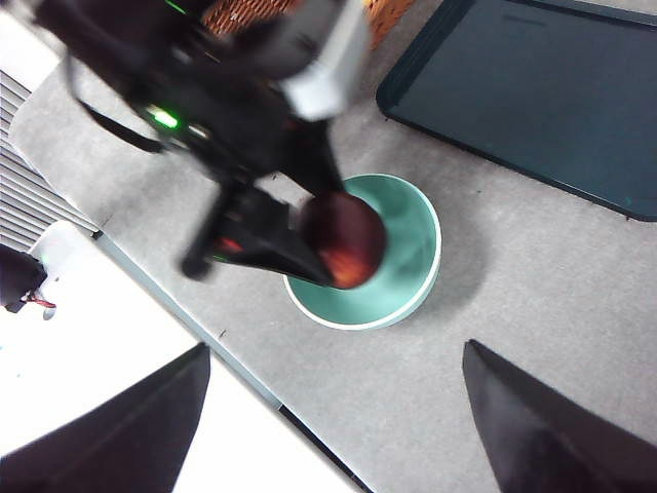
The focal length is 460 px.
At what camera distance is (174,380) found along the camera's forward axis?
99mm

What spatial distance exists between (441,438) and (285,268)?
0.533ft

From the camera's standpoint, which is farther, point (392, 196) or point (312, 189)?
point (392, 196)

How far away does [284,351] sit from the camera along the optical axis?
37.8 centimetres

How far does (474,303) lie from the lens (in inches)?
13.25

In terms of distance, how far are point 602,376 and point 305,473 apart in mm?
210

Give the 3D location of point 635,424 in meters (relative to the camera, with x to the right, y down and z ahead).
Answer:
(0.177, 0.106, 0.274)

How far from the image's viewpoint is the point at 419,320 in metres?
0.347

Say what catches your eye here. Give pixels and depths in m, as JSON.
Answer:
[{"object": "plum", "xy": [344, 237], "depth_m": 0.267}, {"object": "bowl", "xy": [406, 277], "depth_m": 0.349}, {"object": "tray", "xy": [533, 92], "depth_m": 0.381}]

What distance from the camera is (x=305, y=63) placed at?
0.566 ft

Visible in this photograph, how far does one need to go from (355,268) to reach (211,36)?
0.463ft

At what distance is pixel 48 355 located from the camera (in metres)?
0.474

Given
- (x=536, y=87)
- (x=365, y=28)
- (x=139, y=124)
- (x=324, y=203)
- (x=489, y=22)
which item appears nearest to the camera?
(x=365, y=28)

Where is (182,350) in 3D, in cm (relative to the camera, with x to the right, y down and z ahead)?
(-13.8, 9.5, 41.6)

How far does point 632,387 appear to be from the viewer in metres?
0.282

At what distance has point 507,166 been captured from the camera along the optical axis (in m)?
0.365

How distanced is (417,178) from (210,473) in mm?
289

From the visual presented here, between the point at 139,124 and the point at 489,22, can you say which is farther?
the point at 139,124
